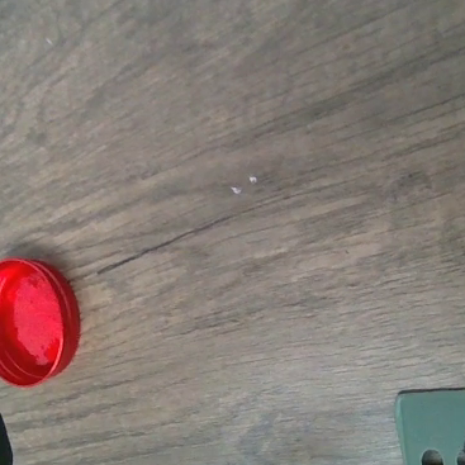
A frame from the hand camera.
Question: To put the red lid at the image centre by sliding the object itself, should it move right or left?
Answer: Right.

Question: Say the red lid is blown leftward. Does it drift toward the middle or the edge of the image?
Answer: The edge.

